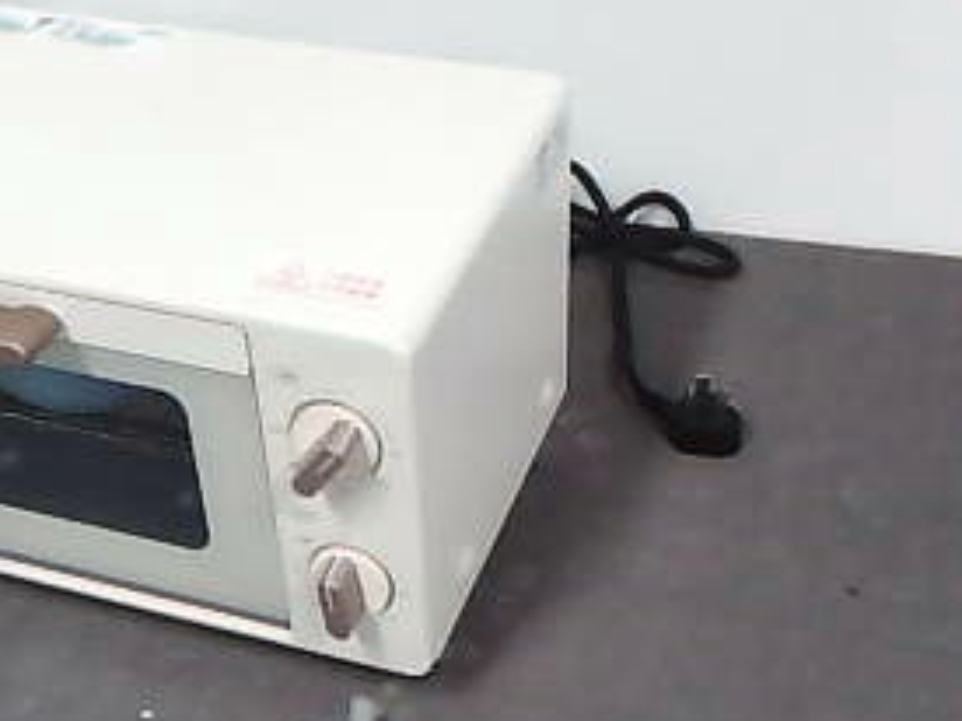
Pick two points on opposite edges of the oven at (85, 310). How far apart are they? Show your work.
Actual span ≈ 26.6 cm
Edges: (50, 587), (122, 21)
Span in the image = √((122 − 50)² + (587 − 21)²) = 571 px
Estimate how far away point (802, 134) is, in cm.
89.7
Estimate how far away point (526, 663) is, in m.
0.701
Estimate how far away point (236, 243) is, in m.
0.600
